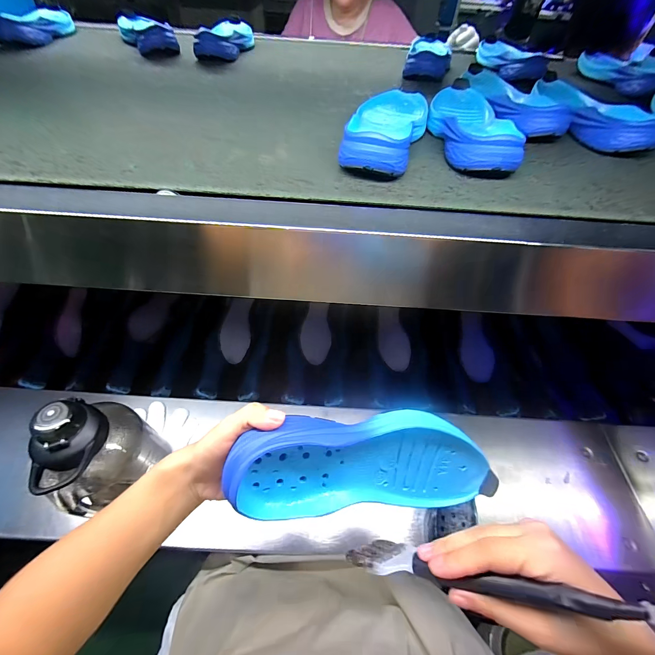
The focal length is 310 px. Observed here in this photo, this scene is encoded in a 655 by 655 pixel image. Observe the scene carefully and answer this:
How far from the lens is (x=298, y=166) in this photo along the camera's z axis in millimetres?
354

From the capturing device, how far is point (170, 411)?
1.858 ft

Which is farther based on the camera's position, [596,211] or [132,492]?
[596,211]

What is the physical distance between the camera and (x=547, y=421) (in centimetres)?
63.2

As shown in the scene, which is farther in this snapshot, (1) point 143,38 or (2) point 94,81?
(1) point 143,38

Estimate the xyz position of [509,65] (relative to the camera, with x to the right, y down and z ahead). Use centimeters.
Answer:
(35.3, -50.8, 59.3)

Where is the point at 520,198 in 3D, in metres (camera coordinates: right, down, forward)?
(0.205, -0.138, 0.325)

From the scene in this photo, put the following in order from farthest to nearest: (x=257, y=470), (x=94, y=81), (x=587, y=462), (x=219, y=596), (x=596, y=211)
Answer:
(x=587, y=462), (x=94, y=81), (x=219, y=596), (x=596, y=211), (x=257, y=470)

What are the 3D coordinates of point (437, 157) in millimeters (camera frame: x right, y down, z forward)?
(138, -213, 384)

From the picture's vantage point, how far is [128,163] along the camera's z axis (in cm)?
34.1

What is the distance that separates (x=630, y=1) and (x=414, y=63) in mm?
804

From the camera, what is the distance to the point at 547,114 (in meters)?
0.398

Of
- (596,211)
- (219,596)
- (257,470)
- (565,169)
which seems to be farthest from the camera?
(219,596)

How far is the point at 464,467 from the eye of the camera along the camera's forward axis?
0.293 metres

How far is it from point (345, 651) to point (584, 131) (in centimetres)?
71.3

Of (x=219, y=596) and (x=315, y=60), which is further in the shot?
(x=315, y=60)

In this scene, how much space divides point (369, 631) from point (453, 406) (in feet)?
1.326

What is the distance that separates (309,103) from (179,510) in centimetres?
55.4

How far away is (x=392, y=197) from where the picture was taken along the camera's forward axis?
1.040 feet

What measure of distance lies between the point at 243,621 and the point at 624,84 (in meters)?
1.099

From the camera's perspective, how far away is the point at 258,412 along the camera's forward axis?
243 mm

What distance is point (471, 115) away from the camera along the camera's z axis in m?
0.435

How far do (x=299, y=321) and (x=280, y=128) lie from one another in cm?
41.2
